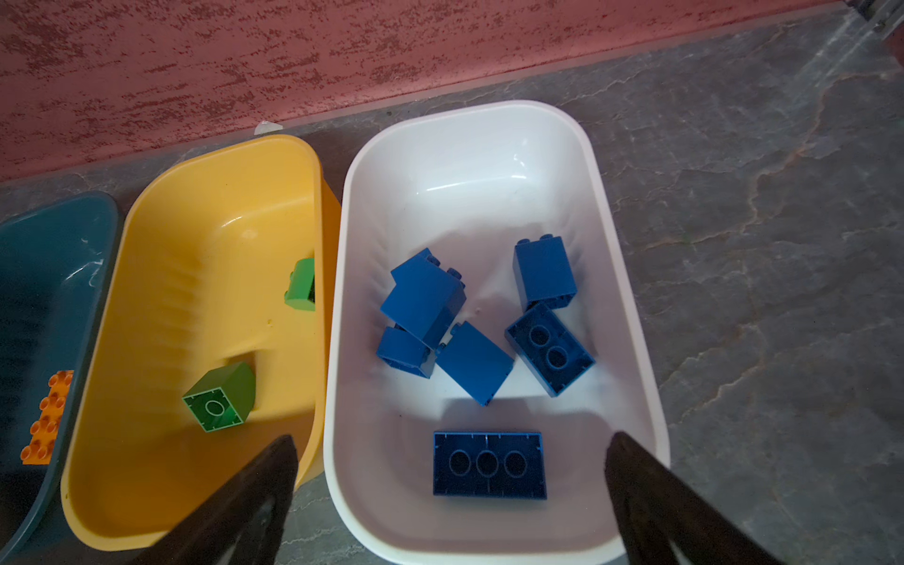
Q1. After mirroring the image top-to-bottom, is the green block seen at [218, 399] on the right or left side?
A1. Left.

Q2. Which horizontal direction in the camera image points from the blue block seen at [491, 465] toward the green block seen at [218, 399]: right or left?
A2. Left.

